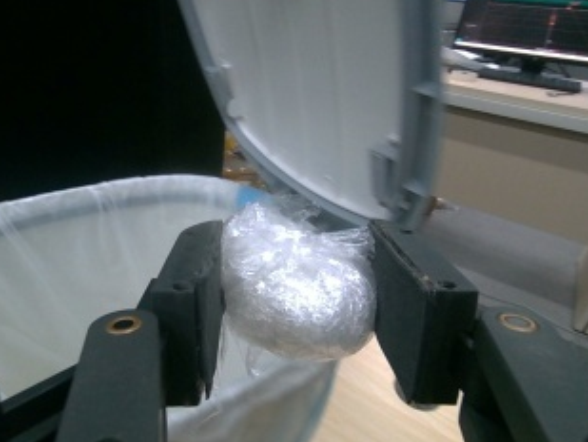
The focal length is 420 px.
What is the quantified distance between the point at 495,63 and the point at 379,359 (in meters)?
1.392

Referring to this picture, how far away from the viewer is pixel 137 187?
0.281 m

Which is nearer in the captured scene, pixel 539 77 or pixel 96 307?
pixel 96 307

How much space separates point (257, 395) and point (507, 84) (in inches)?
59.13

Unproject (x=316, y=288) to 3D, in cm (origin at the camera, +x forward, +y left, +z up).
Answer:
(9.4, -0.5, -1.5)

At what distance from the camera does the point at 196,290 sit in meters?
0.075

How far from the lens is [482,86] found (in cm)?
135.2

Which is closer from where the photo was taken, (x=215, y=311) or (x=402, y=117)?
(x=215, y=311)

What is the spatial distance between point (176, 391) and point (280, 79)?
0.605ft

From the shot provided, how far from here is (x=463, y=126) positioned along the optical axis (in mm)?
1389

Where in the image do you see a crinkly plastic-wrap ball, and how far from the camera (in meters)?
[297, 290], 0.093 meters

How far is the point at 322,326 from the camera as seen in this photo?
0.090m

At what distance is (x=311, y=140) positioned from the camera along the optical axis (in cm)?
22.7

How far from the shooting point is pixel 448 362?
0.259 ft

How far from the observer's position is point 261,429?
0.167 meters

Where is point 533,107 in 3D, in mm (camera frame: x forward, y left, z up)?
(1254, -687, 327)

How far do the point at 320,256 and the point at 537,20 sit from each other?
1659 millimetres

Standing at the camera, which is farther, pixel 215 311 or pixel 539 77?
pixel 539 77
